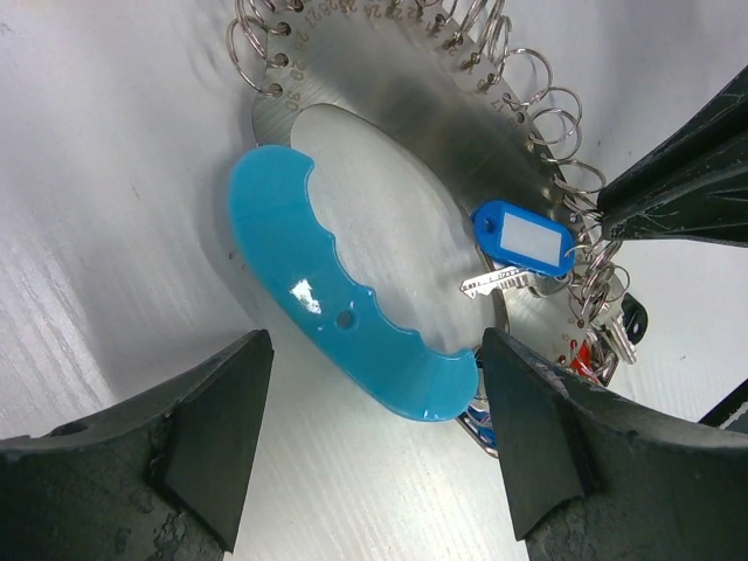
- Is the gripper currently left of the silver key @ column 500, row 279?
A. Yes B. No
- A
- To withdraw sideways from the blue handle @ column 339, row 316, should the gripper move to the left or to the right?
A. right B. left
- A
